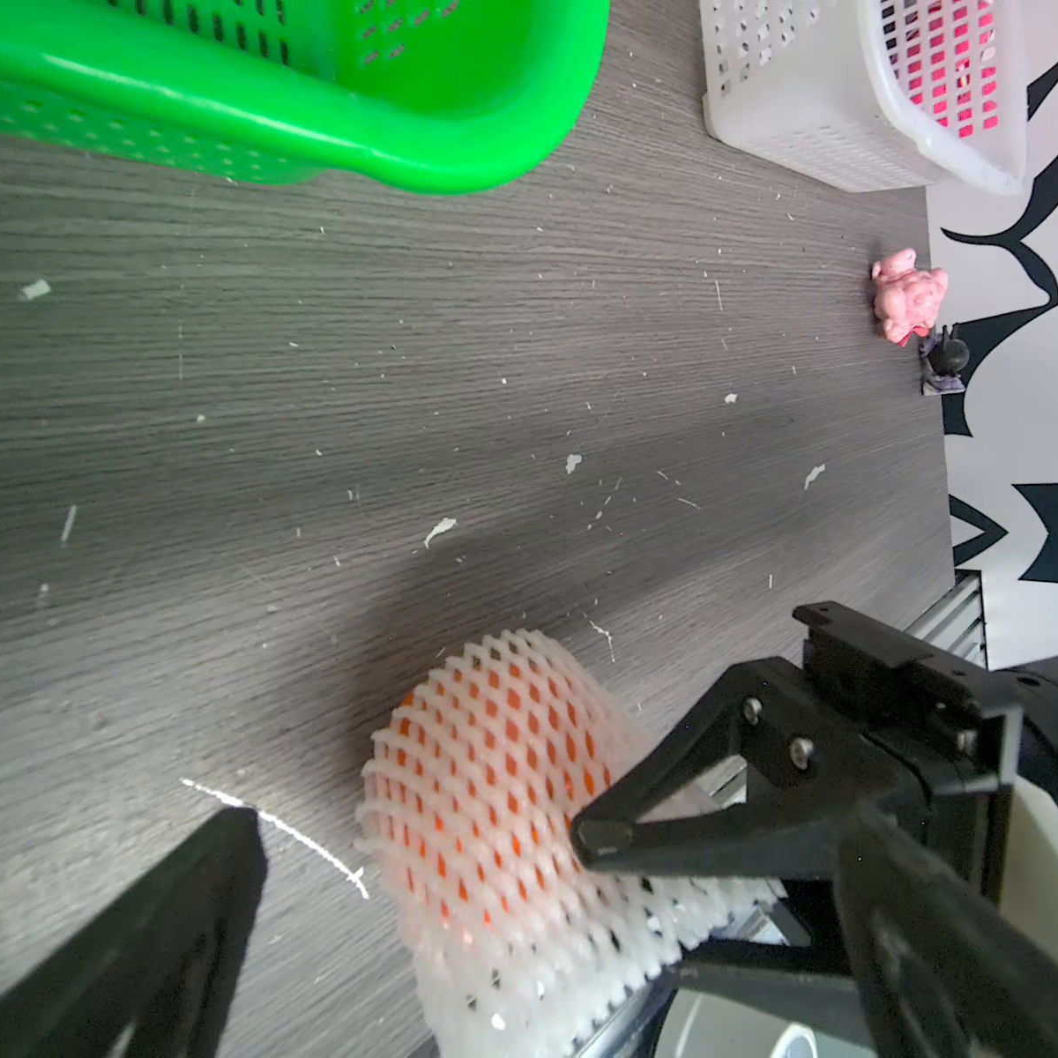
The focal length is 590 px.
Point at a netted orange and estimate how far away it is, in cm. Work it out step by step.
Location: (486, 787)
Opposite edges: (407, 696), (628, 992)
Apparent size = √((628 − 407)² + (992 − 696)²) = 369 px
Actual size ≈ 9.7 cm
Distance = focal length × actual size / apparent size = 590 × 9.7 / 369 = 15.5 cm
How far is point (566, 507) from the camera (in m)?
0.27
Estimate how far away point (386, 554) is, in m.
0.21
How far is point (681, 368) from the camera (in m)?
0.33
